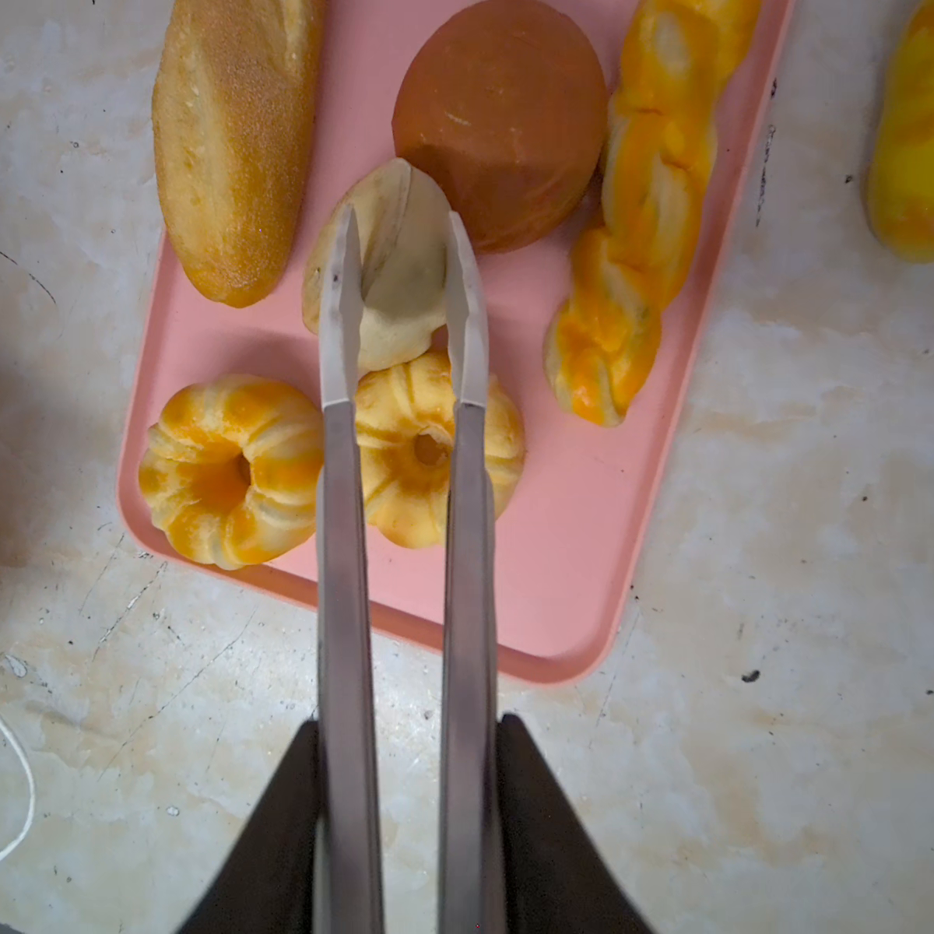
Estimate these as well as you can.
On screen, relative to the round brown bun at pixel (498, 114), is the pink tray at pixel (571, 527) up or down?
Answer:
down
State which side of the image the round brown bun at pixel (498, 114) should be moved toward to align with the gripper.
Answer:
left
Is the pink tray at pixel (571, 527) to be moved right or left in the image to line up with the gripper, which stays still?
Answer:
left
